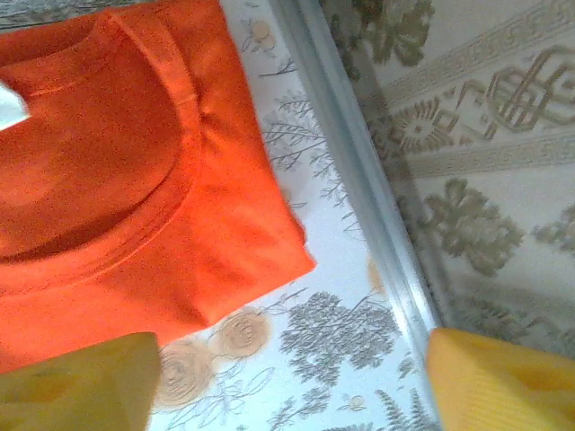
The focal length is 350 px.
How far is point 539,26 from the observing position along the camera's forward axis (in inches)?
5.33

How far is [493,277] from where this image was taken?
0.217m

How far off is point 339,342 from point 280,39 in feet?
0.609

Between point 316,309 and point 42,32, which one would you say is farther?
point 316,309

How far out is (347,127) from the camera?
21.6 cm

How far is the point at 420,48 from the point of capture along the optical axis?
7.54 inches

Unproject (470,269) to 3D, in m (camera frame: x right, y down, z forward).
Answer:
(0.120, 0.036, 0.233)

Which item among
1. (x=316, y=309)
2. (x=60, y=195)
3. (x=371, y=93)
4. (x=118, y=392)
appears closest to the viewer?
(x=118, y=392)

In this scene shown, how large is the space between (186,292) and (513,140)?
171 mm

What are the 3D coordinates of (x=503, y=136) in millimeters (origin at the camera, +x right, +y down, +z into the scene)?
(104, -39, 169)

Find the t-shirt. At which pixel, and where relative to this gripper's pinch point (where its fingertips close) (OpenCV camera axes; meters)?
(116, 180), offset (-0.075, -0.051, 0.056)

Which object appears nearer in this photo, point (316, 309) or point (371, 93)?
point (316, 309)

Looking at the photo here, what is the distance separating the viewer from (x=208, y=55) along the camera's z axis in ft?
0.507

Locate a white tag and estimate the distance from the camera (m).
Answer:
(9,103), 0.124 m

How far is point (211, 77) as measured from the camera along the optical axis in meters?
0.155

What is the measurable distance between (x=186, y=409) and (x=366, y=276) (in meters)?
0.130

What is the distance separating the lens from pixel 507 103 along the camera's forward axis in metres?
0.160

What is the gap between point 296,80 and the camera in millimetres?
204

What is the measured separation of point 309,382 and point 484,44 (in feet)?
0.670
